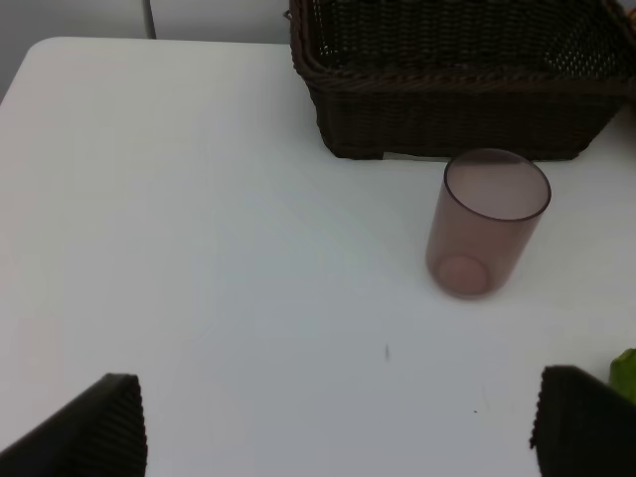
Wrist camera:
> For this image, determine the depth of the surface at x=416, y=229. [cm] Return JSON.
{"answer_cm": 48.9}
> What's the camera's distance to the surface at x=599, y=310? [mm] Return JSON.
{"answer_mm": 445}
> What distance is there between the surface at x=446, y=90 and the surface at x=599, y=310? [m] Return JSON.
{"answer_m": 0.197}
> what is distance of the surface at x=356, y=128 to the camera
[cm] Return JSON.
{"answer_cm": 50.1}
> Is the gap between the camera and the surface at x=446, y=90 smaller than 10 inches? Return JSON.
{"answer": false}
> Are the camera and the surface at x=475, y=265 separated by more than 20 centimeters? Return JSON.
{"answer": true}
